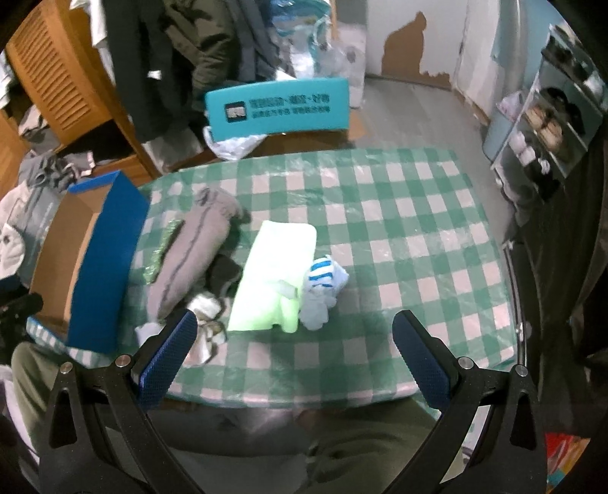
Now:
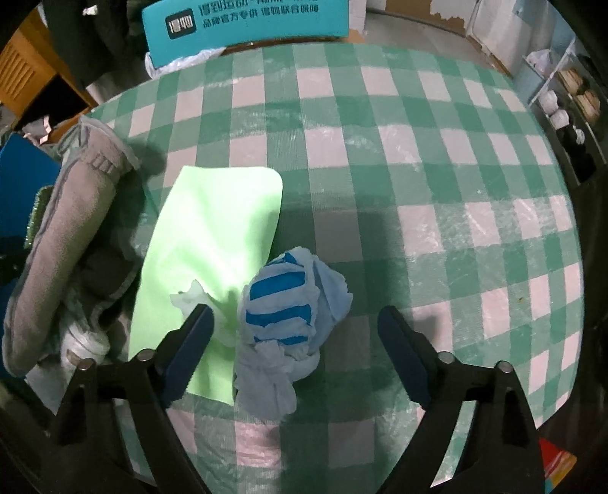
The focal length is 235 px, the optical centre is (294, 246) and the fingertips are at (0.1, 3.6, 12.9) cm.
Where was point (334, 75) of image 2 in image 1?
[339, 172]
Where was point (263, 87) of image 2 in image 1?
[303, 179]
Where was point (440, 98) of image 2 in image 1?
[398, 180]
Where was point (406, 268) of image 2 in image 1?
[374, 268]
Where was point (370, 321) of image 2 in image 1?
[358, 290]
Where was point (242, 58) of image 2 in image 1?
[290, 158]
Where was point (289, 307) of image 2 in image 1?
[325, 272]
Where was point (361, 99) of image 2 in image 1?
[354, 187]
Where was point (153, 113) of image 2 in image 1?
[236, 185]
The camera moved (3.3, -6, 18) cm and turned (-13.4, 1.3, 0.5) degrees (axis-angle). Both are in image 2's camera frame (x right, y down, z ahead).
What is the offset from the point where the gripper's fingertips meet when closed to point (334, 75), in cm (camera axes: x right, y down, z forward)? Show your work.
Match in image 1: (339, 172)
Lens distortion: too large to triangulate
Depth: about 16.8 cm
Right of the camera: about 3.6 cm
Down from the camera: about -15.3 cm
Offset = (right, down, depth) - fingertips = (3.6, -15.3, 16.8) - (0.1, 3.6, 12.9) = (3.5, -18.9, 3.9) cm
Would the fingertips close on that exact spot? no
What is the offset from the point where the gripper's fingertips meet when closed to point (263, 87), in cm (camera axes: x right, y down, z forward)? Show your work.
Match in image 1: (303, 179)
Lens distortion: too large to triangulate
Depth: about 17.4 cm
Right of the camera: about -2.8 cm
Down from the camera: about -14.1 cm
Offset = (right, down, depth) - fingertips = (-2.8, -14.1, 17.4) - (0.1, 3.6, 12.9) = (-2.9, -17.7, 4.5) cm
Would the fingertips close on that exact spot? no
